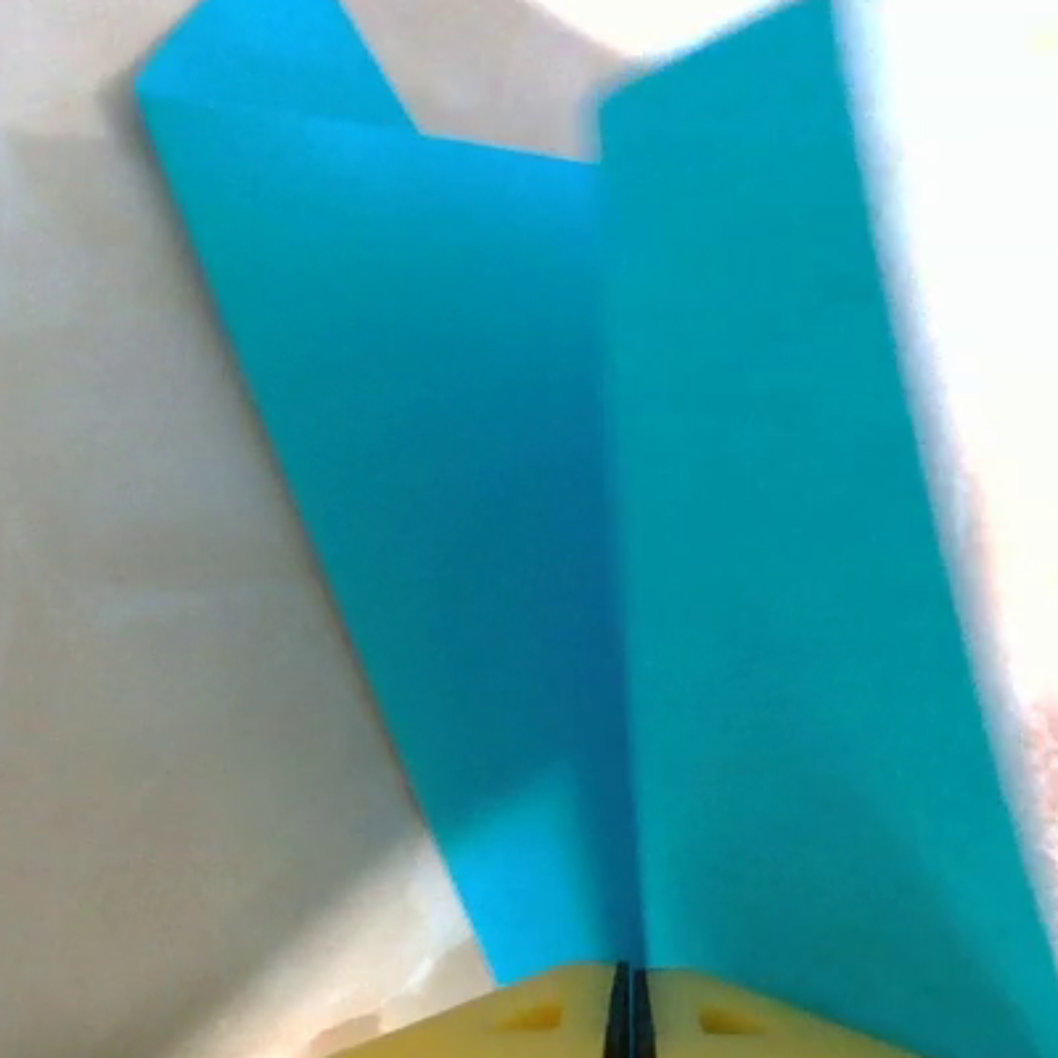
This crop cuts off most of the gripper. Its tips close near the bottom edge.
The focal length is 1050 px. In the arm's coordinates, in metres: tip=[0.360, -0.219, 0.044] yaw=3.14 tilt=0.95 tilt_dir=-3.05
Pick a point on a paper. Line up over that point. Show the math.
Paper: pixel (667, 525)
Spot straight below the gripper: (413, 902)
Error right in the image ≈ 0.008 m
Error up in the image ≈ 0.043 m
Image right, in the arm's axes = (cos(yaw), sin(yaw)) = (cos(3.14), sin(3.14)) = (-1.000, 0.002)
Image up, in the arm's axes = (-sin(yaw), cos(yaw)) = (-0.002, -1.000)
Move = error right * image right + error up * image up = 0.008 * (-1.000, 0.002) + 0.043 * (-0.002, -1.000) = (-0.008, -0.043) m
Goal = tip + move = (0.360, -0.219) + (-0.008, -0.043) = (0.352, -0.262) m
Length of the move = sqrt((-0.008)^2 + (-0.043)^2) = 0.044 m
Lined up before the move (within 0.02 m)? 0.044 >= 0.02, so no
